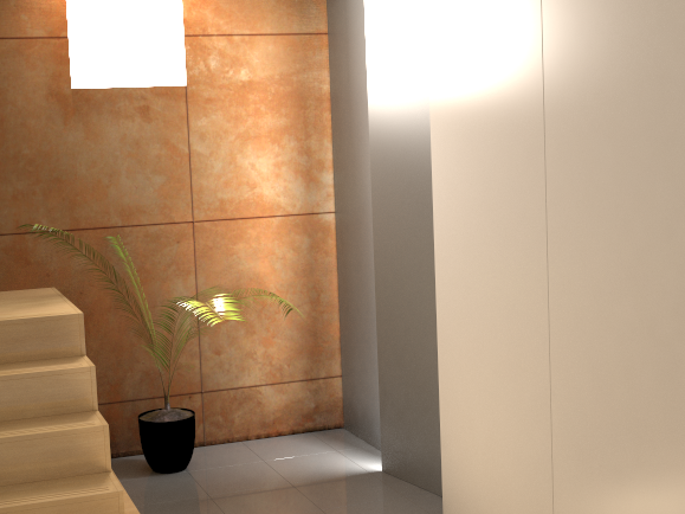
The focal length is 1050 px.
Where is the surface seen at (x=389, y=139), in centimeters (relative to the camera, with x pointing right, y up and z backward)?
(21, 54, -482)

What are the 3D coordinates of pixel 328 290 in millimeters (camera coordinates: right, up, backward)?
(-81, -186, -5824)

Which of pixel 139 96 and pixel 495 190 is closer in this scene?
pixel 495 190

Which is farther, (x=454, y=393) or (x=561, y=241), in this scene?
(x=454, y=393)

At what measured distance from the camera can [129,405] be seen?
17.9ft

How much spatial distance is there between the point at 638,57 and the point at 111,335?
326 centimetres

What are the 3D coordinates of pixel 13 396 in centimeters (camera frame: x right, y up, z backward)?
(-128, -54, -400)

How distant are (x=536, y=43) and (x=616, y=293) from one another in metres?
0.87

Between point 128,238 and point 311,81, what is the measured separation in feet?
4.31

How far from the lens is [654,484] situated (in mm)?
3101

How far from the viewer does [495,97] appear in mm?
3733

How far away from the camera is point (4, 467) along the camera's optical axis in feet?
12.4

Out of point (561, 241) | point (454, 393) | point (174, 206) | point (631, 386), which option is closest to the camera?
point (631, 386)

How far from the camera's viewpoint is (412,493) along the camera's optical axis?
15.7ft

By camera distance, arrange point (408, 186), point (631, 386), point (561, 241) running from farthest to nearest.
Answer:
point (408, 186), point (561, 241), point (631, 386)

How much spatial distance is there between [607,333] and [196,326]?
9.16 feet

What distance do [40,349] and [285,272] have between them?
1.75 metres

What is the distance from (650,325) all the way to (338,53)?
294cm

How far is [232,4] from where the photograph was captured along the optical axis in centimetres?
549

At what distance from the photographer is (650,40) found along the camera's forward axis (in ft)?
9.73

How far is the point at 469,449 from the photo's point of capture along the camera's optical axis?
411cm

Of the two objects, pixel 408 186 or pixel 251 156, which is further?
pixel 251 156

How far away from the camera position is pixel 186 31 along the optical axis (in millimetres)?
5404
